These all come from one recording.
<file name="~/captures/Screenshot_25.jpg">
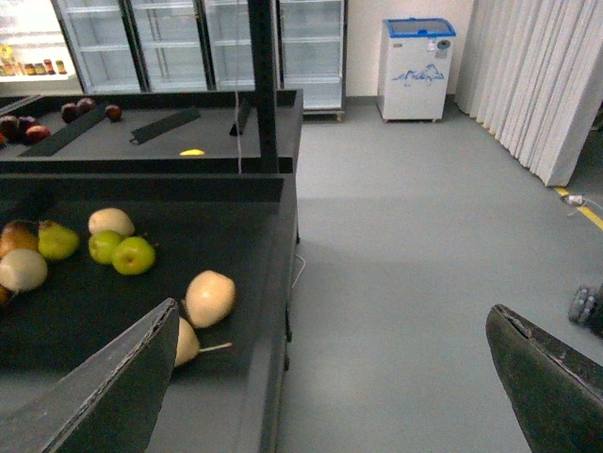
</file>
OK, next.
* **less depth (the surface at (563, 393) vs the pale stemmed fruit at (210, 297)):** The surface at (563, 393)
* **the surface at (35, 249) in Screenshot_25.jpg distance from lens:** 75.0 cm
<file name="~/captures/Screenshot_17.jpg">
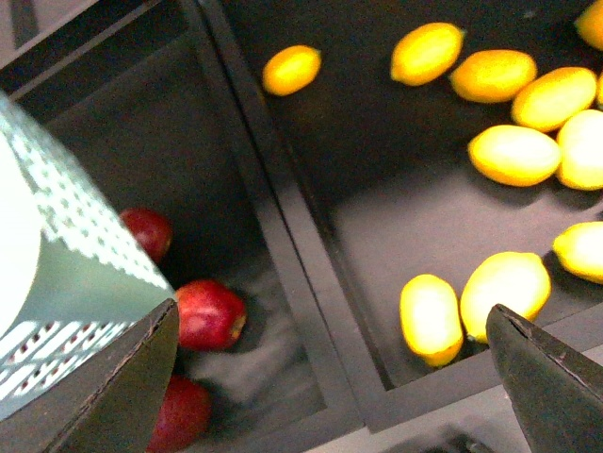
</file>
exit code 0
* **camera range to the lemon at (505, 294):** 31.9 cm
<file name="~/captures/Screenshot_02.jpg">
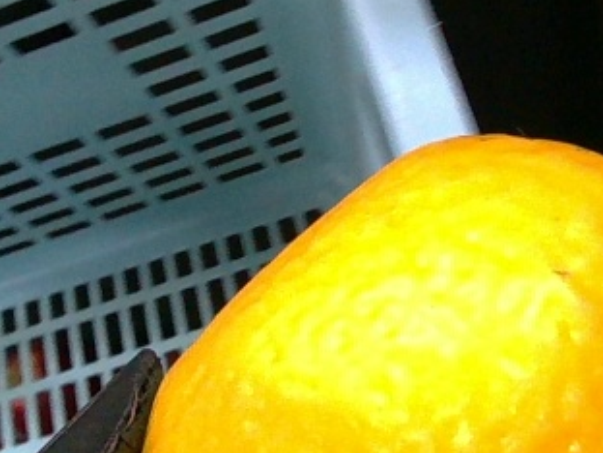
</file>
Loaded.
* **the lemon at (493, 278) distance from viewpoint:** 6.7 cm
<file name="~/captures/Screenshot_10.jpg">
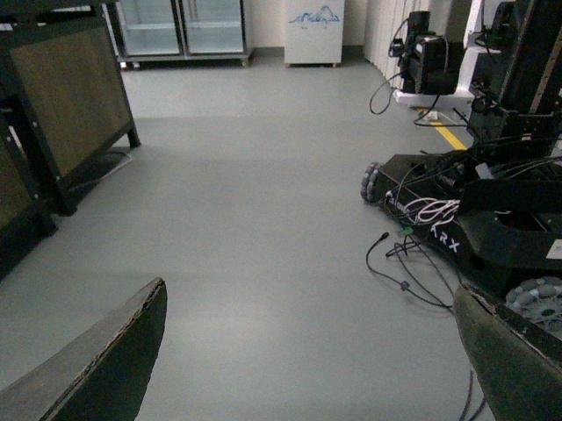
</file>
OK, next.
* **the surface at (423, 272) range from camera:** 94.5 cm
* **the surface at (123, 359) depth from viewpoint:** 7.6 cm
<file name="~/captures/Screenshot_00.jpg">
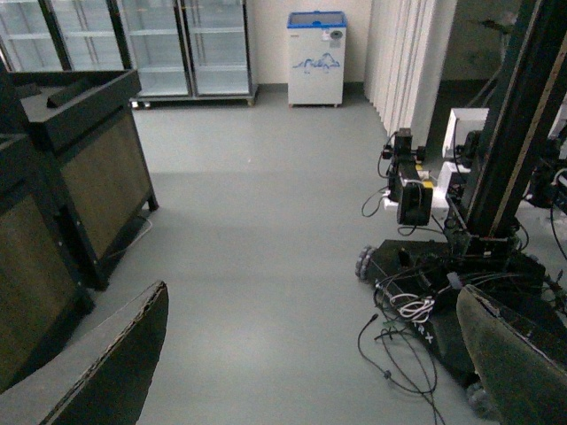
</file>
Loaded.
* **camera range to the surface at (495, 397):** 8.6 cm
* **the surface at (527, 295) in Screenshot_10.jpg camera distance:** 72.8 cm
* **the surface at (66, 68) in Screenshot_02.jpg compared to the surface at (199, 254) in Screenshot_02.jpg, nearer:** The surface at (66, 68) in Screenshot_02.jpg
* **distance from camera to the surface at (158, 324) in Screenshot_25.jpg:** 8.6 cm
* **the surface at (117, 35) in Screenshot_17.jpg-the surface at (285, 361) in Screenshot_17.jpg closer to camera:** The surface at (285, 361) in Screenshot_17.jpg
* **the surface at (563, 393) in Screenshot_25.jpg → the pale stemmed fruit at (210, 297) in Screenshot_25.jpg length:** 57.6 cm
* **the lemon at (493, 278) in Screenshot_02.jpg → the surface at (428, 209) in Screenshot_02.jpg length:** 1.0 cm
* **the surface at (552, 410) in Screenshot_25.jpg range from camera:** 7.7 cm
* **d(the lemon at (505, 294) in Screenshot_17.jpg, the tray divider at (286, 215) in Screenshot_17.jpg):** 22.5 cm
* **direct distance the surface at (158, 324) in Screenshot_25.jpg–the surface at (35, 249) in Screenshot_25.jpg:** 83.4 cm
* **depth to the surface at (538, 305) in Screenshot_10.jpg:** 72.5 cm
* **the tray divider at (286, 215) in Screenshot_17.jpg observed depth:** 41.4 cm
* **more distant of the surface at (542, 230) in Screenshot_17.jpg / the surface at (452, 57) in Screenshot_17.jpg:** The surface at (452, 57) in Screenshot_17.jpg
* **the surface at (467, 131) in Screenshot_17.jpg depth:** 43.4 cm
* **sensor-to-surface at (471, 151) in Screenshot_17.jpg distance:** 40.3 cm
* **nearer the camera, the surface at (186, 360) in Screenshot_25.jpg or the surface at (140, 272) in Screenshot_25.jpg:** The surface at (186, 360) in Screenshot_25.jpg
